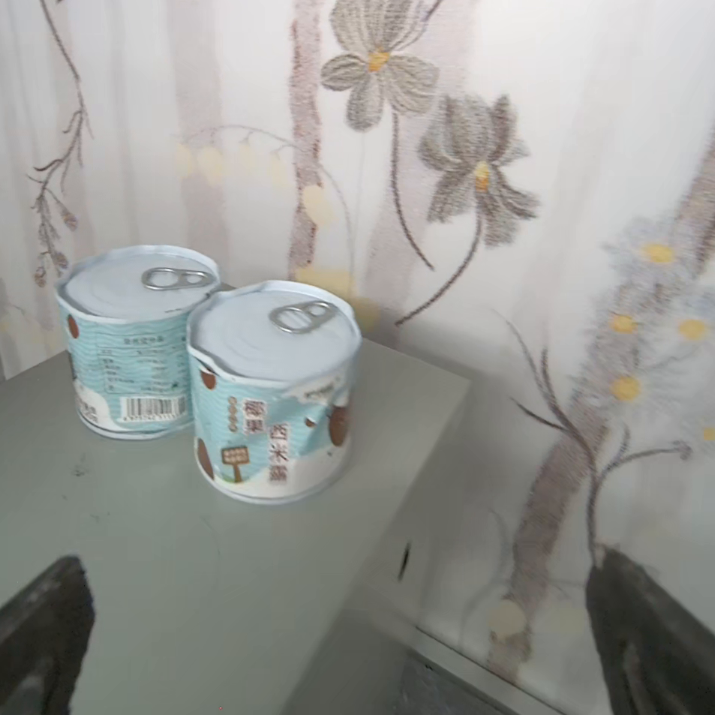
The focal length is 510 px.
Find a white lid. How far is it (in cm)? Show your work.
Position in the image: (106, 290)
Edges: (60, 286), (218, 280)
Span in the image = √((218 − 60)² + (286 − 280)²) = 158 px
Real span ≈ 7.2 cm
Depth = focal length × real span ÷ span in the image = 510 × 7.2 ÷ 158 = 23.2 cm
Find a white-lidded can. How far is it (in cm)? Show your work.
Position in the image: (277, 340)
Edges: (192, 396), (351, 387)
Span in the image = √((351 − 192)² + (396 − 387)²) = 159 px
Real span ≈ 6.5 cm
Depth = focal length × real span ÷ span in the image = 510 × 6.5 ÷ 159 = 20.8 cm
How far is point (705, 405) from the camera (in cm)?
35.7
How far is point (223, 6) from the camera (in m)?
0.421
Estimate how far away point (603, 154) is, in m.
0.333
